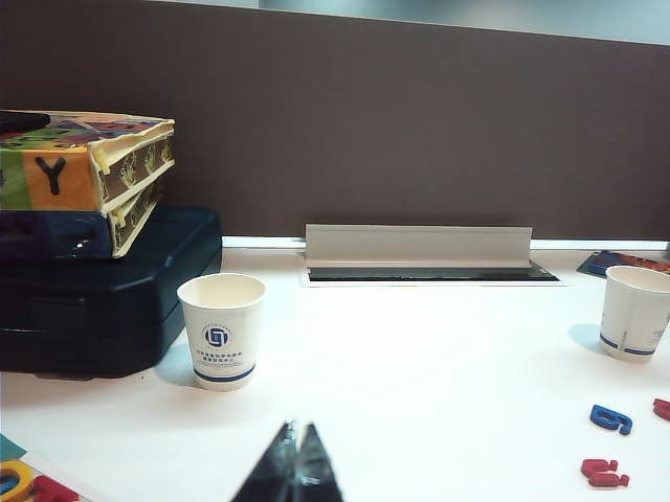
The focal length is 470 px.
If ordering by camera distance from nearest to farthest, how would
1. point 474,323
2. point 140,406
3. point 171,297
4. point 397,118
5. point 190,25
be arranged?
point 140,406 → point 171,297 → point 474,323 → point 190,25 → point 397,118

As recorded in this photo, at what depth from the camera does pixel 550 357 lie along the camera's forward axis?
50.1 cm

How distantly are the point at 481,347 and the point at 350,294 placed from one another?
182mm

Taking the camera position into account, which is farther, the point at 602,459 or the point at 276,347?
the point at 276,347

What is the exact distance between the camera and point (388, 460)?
349mm

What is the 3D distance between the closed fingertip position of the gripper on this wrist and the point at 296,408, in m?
0.320

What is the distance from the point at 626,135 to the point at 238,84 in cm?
61.6

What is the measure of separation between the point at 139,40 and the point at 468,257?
564 mm

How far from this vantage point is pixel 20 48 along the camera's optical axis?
0.602 m

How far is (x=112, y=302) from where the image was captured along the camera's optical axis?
1.313 feet

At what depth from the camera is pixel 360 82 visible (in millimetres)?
681

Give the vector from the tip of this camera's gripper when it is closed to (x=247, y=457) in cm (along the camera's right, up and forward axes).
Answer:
(-6.0, -11.1, 25.0)

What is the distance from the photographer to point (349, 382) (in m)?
0.437

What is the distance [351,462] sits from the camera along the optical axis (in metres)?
0.346

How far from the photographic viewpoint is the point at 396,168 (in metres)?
0.736

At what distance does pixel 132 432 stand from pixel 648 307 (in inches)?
18.90

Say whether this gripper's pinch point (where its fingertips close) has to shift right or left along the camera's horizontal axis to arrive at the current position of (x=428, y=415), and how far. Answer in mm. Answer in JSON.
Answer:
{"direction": "right", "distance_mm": 80}

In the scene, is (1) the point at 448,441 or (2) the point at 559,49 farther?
(2) the point at 559,49

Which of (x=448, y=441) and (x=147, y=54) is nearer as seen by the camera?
(x=448, y=441)

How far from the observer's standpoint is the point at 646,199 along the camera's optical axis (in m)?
0.825

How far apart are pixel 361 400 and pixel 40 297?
0.929ft

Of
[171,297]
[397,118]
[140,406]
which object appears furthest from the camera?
[397,118]

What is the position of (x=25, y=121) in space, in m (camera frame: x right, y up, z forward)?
(-0.333, 0.137, 0.499)

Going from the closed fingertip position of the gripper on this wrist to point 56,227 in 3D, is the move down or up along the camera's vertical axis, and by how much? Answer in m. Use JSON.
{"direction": "up", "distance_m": 0.060}

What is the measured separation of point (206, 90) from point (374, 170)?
0.872 feet

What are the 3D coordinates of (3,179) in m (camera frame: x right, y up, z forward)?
(-0.278, 0.060, 0.389)

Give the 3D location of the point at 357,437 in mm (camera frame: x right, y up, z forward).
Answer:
(11, -144, 370)
